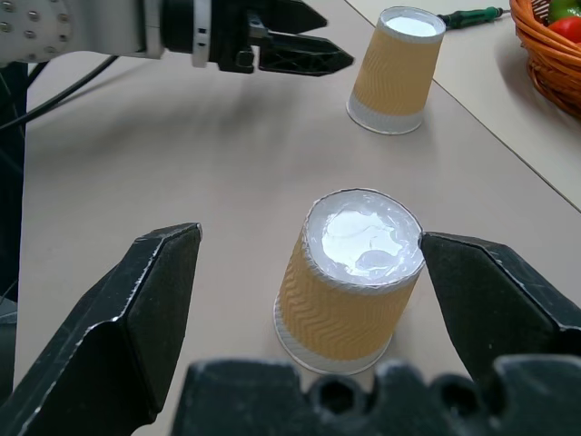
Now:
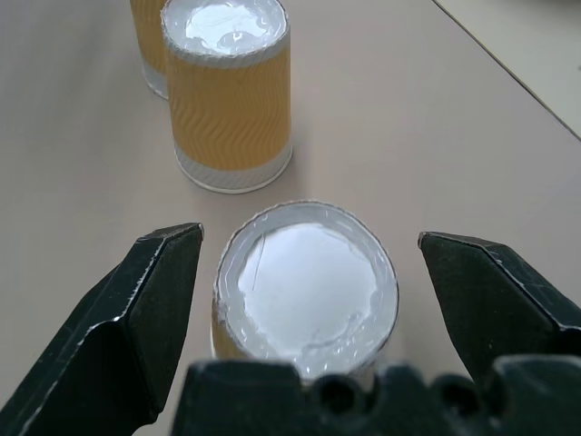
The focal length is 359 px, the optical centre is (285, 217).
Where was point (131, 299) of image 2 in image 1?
on the gripper
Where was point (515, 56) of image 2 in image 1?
out of view
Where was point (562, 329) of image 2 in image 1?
on the gripper
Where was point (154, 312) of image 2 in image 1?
on the gripper
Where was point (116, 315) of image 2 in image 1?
on the gripper
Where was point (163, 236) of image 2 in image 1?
on the gripper
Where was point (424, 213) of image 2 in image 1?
out of view
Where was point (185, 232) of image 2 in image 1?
on the gripper
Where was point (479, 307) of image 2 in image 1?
on the gripper
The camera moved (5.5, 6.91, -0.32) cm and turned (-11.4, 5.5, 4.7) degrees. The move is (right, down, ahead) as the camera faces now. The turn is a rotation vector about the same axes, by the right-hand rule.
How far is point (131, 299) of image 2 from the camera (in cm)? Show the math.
Same point in image 1: it moves with the camera, so can't triangulate
Depth ≈ 6.0 cm
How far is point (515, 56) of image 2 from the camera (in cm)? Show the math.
Same point in image 1: out of view, so can't triangulate
Depth ≈ 28.7 cm
